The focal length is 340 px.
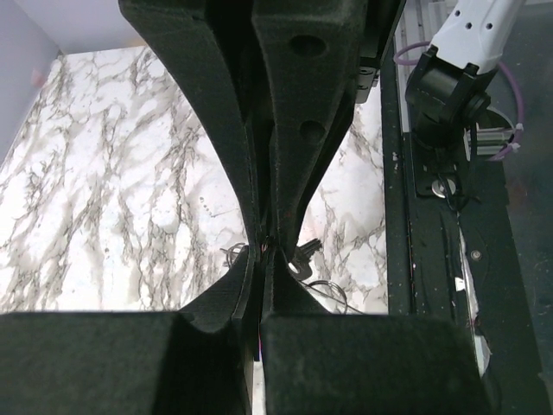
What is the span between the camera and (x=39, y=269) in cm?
53.3

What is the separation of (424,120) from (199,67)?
0.429 meters

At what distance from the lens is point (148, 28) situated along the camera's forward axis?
0.248 ft

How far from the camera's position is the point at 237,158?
11.6 centimetres

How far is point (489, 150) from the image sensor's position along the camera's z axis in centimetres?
47.1

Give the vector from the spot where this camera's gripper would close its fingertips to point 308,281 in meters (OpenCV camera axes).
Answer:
(0.045, 0.073, 0.296)

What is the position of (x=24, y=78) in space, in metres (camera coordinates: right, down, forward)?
(-0.535, -0.280, 0.703)

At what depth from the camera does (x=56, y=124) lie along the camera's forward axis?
26.31 inches

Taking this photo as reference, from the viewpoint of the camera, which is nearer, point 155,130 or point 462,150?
point 462,150

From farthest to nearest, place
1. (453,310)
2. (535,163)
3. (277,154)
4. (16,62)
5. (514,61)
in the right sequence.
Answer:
(16,62) → (514,61) → (535,163) → (453,310) → (277,154)

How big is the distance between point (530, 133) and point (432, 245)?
221mm

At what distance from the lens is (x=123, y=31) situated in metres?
0.731

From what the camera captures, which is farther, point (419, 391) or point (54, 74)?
point (54, 74)

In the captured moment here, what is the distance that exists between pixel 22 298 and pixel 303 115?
0.607 metres

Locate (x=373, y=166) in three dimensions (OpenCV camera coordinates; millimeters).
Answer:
(139, -67, 498)

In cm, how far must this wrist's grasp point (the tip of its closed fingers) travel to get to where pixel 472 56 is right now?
33.1

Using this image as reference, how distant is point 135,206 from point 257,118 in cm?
49.5

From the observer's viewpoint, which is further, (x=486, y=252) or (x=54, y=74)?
(x=54, y=74)

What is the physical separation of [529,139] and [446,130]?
0.455ft

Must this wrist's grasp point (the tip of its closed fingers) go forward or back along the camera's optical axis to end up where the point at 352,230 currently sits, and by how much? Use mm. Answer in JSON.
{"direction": "forward", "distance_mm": 314}

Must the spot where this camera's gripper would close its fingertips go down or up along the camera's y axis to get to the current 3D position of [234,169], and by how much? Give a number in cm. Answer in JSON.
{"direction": "up", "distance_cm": 3.4}

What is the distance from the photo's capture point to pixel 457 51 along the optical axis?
348 millimetres

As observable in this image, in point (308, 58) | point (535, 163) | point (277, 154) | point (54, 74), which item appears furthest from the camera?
point (54, 74)

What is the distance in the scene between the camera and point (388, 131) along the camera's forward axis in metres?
0.522

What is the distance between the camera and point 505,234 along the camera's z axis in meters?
0.420

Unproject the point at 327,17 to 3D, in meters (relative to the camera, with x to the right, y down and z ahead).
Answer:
(0.009, -0.036, 0.063)

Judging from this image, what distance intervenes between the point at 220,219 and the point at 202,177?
8.4cm
